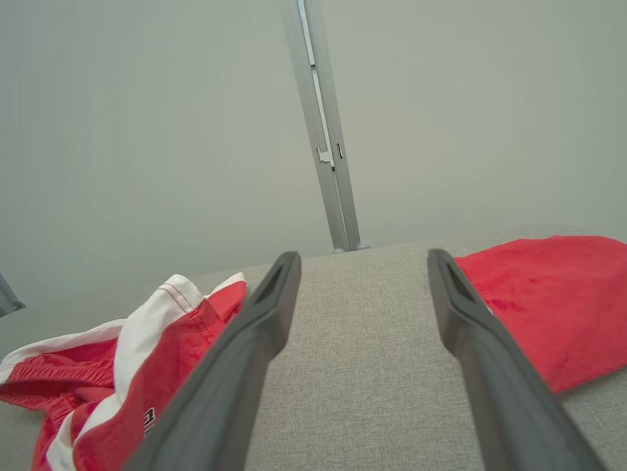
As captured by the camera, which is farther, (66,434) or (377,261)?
(377,261)

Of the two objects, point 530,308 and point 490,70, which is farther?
point 490,70

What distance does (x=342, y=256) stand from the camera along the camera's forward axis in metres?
0.517

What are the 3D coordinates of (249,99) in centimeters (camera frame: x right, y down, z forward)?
(-14.4, -30.6, 74.1)

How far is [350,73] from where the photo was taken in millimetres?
699

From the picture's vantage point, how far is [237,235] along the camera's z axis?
0.879 m

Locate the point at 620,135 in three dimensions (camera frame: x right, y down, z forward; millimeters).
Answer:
(723, -238, 662)

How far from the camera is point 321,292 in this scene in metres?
0.417

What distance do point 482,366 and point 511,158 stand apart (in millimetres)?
814

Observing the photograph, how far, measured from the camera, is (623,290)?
257mm

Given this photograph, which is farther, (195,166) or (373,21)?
(195,166)

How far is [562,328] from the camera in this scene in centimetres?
23.1

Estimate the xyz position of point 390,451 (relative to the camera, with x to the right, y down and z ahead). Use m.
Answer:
(0.054, 0.153, 0.221)

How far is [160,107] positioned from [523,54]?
2.685 ft

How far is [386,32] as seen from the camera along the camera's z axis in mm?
658

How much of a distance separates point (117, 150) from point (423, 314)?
82.0 cm

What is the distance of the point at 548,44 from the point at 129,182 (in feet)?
3.367

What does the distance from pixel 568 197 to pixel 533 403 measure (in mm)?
916

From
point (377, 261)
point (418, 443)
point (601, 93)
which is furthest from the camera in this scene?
point (601, 93)

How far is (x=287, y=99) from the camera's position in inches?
28.78

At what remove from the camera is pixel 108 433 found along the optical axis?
198 mm

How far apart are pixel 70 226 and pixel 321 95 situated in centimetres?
75.5

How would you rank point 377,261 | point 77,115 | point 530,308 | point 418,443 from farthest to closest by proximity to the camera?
point 77,115, point 377,261, point 530,308, point 418,443
